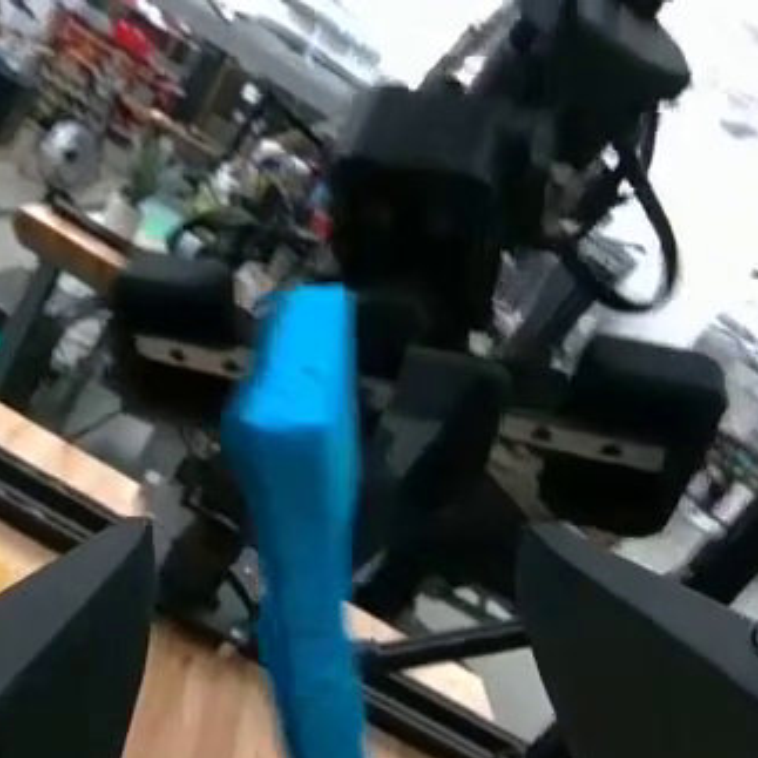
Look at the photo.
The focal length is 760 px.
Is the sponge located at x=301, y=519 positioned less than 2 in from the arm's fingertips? Yes
